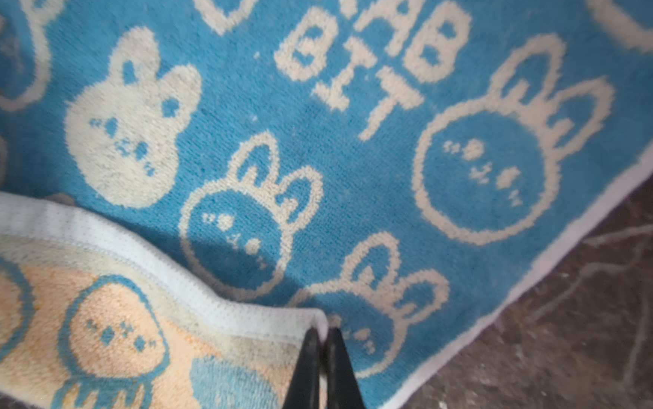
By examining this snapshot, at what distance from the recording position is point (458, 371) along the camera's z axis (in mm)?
110

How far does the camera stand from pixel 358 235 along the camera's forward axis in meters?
0.100

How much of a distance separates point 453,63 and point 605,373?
0.422 ft

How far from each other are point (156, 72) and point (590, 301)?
184 mm

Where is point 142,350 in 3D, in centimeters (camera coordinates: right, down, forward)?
(-8.4, 6.2, 11.5)

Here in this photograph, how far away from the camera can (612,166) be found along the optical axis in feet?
0.290

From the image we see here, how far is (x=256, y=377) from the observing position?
0.111m

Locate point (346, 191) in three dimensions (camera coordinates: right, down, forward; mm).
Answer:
(8, -5, 97)

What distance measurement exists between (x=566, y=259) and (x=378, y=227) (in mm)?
71

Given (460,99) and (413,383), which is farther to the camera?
(413,383)

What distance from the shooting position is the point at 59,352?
4.30 inches

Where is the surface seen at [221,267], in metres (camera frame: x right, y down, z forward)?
(-0.044, 0.025, 0.107)

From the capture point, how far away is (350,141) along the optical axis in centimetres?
9.3

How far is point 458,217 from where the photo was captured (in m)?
0.096

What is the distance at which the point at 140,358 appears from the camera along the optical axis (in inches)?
4.55

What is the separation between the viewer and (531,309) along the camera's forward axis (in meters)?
0.102

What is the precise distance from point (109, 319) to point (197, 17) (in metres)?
0.125

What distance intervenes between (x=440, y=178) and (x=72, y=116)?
0.480 ft

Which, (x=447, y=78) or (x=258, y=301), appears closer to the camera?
(x=447, y=78)
